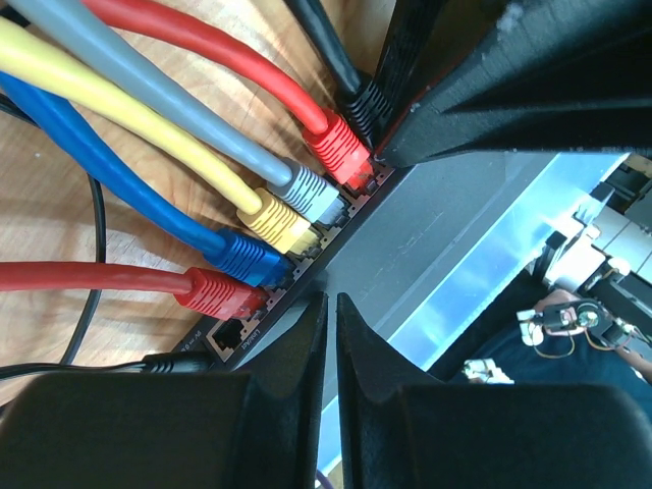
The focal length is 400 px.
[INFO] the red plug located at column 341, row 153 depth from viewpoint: 11.7 centimetres.
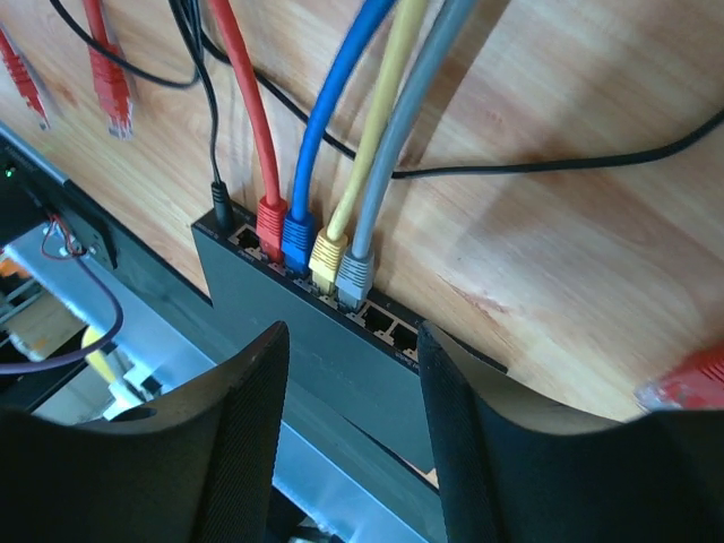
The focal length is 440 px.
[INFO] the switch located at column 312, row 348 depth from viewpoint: 22.5 centimetres.
